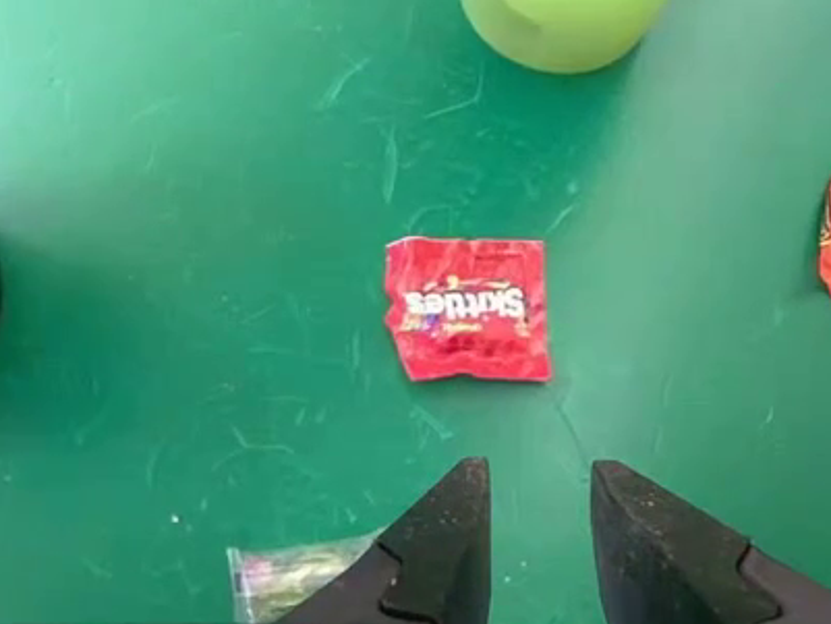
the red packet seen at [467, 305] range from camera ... 32.3 centimetres
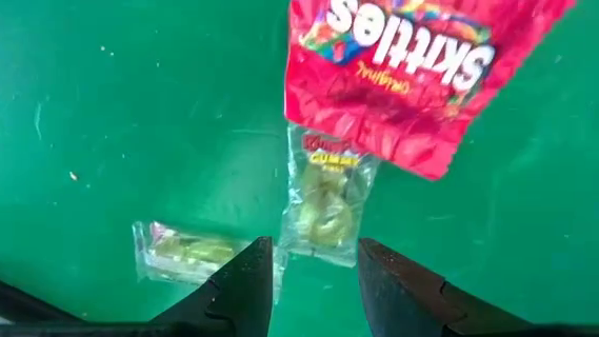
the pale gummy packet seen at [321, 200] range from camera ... 14.8 centimetres
